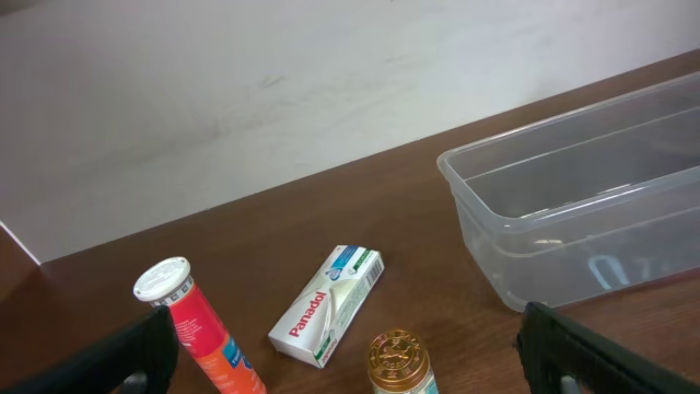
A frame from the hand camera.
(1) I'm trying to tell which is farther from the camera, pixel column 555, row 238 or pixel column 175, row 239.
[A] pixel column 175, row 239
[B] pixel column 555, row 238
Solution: A
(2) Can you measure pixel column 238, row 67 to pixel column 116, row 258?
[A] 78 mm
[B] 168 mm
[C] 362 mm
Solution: C
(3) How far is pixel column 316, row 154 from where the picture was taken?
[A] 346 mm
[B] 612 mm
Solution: B
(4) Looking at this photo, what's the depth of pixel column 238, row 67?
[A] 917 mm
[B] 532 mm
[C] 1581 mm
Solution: B
